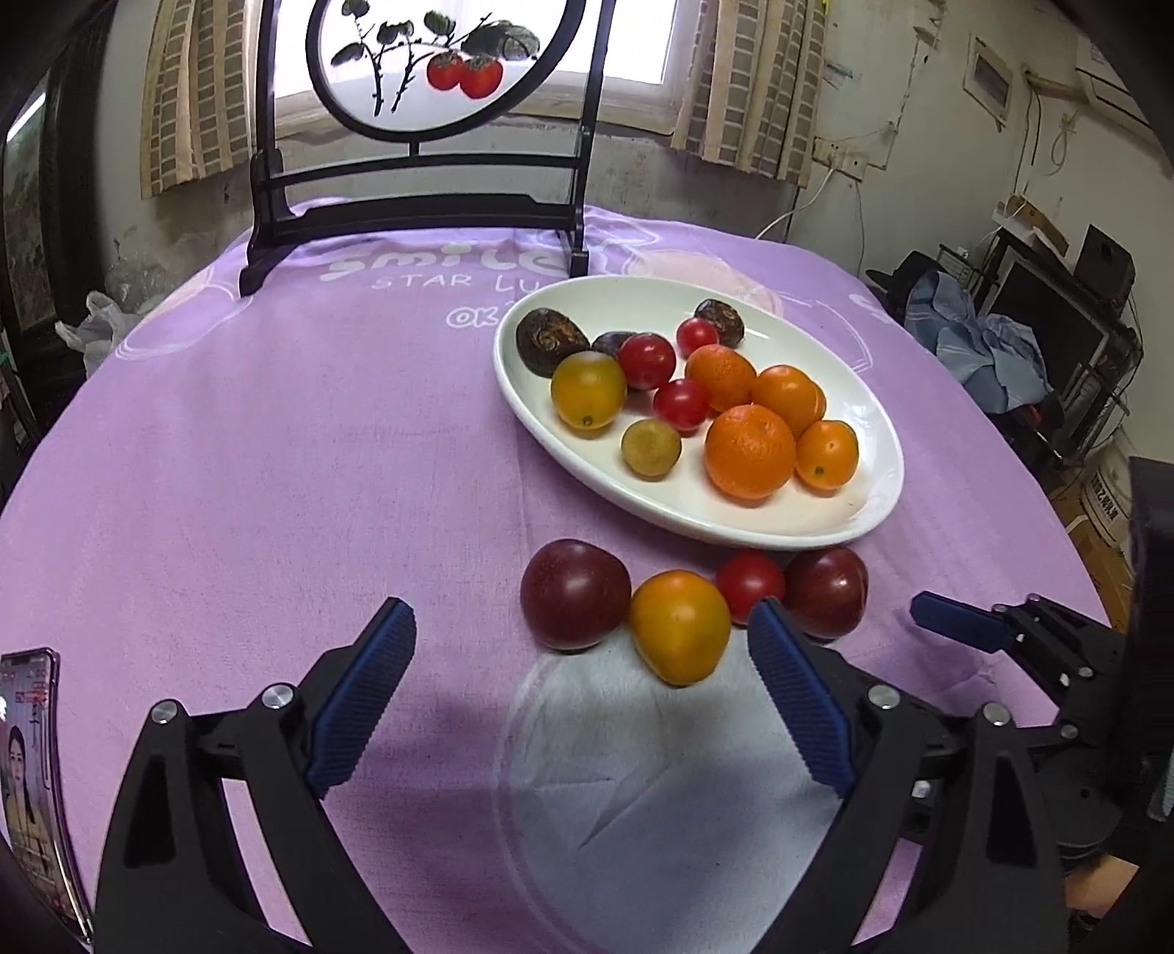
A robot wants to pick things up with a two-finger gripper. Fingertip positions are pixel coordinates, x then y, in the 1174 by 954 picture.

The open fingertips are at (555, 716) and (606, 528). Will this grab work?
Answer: No

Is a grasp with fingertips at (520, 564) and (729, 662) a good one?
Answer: Yes

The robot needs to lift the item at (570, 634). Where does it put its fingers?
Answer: [[528, 556], [721, 688]]

